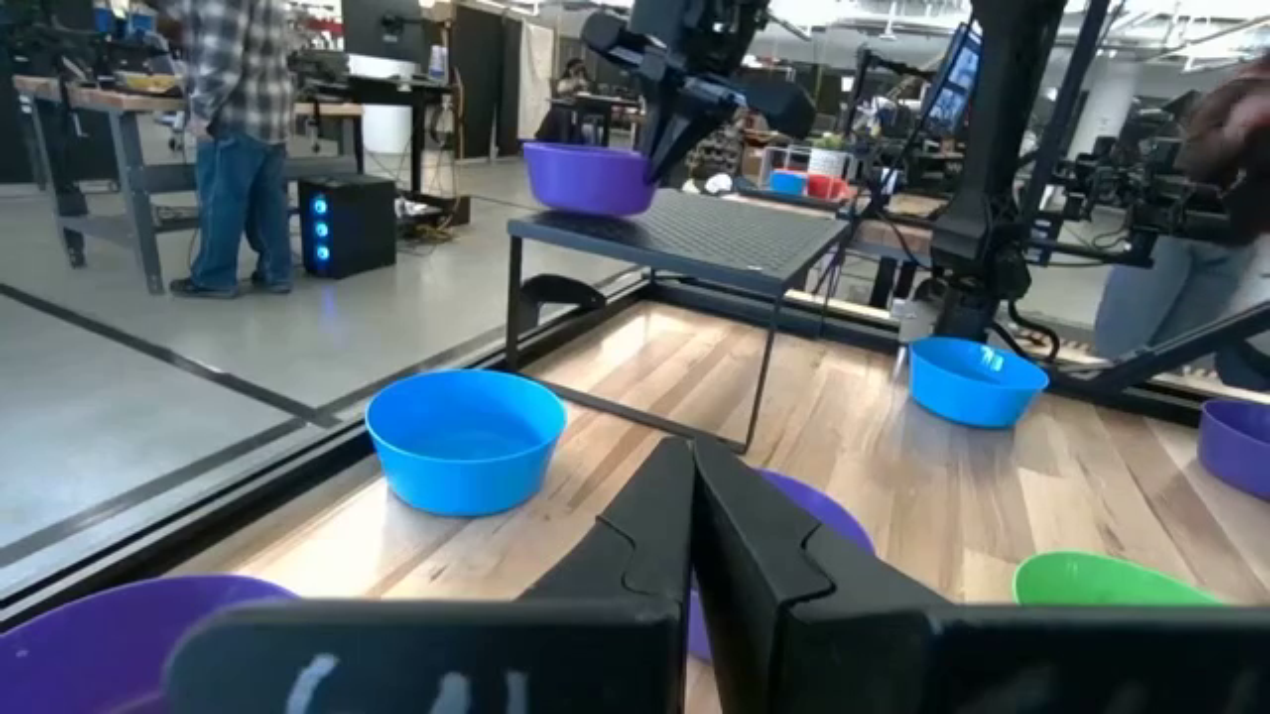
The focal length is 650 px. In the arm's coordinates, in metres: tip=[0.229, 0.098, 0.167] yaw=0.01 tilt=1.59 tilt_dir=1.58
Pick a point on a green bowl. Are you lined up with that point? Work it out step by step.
Green bowl: pixel (1064, 576)
Where the gripper would land if it went straight down: below the picture
Offset right in the picture ≈ 0.217 m
Offset up in the picture ≈ 0.168 m
Picture right, in the arm's axes = (cos(yaw), sin(yaw)) = (cos(0.01), sin(0.01)) = (1.000, 0.010)
Picture up, in the arm's axes = (-sin(yaw), cos(yaw)) = (-0.010, 1.000)
Move = offset right * picture right + offset up * picture up = 0.217 * (1.000, 0.010) + 0.168 * (-0.010, 1.000) = (0.215, 0.170) m
Target = tip + move = (0.229, 0.098) + (0.215, 0.170) = (0.444, 0.268) m
Length of the move = sqrt(0.215^2 + 0.170^2) = 0.274 m
Lined up (within 0.02 m)? 0.274 >= 0.02, so no
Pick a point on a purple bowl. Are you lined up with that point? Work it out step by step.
Purple bowl: pixel (584, 177)
Where the gripper would land if it went straight down: below the picture
Offset right in the picture ≈ -0.054 m
Offset up in the picture ≈ 0.395 m
Picture right, in the arm's axes = (cos(yaw), sin(yaw)) = (cos(0.01), sin(0.01)) = (1.000, 0.010)
Picture up, in the arm's axes = (-sin(yaw), cos(yaw)) = (-0.010, 1.000)
Move = offset right * picture right + offset up * picture up = -0.054 * (1.000, 0.010) + 0.395 * (-0.010, 1.000) = (-0.058, 0.394) m
Target = tip + move = (0.229, 0.098) + (-0.058, 0.394) = (0.171, 0.492) m
Length of the move = sqrt((-0.058)^2 + 0.394^2) = 0.398 m
Lined up (within 0.02 m)? 0.398 >= 0.02, so no
